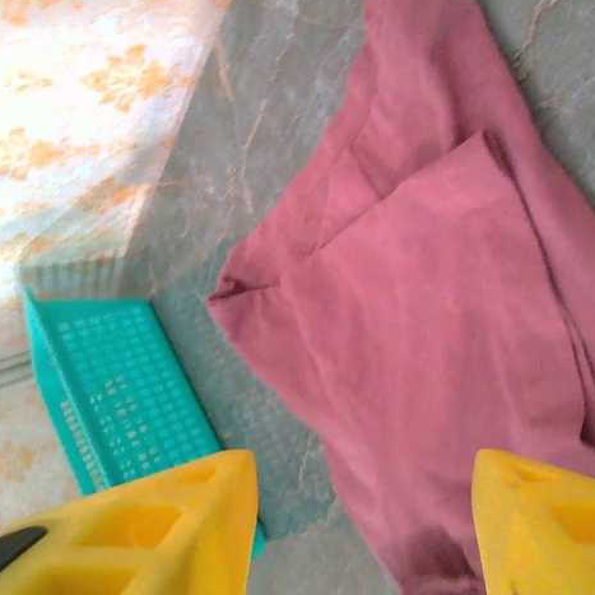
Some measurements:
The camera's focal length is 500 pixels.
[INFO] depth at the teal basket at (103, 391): 44 cm
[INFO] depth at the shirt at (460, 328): 21 cm
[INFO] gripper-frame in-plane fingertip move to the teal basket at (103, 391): left 23 cm / down 20 cm
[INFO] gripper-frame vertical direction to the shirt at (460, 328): down
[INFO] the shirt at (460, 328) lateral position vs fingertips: right 4 cm
